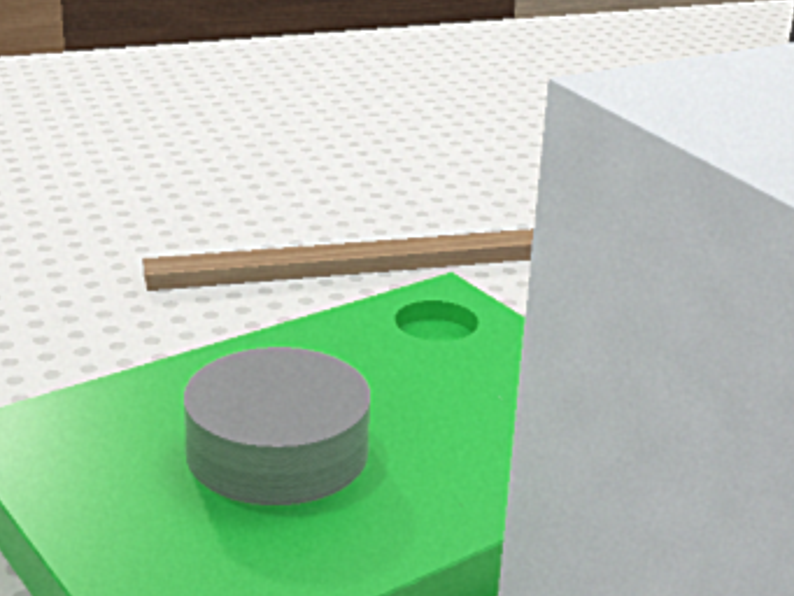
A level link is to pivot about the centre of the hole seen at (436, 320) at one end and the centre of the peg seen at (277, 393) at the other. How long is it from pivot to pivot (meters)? 0.07 metres
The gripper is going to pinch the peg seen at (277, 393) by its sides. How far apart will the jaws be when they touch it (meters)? 0.04 metres
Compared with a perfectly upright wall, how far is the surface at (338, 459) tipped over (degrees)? 0°
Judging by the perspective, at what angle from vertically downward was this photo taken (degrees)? 62°
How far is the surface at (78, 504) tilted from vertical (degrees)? 90°
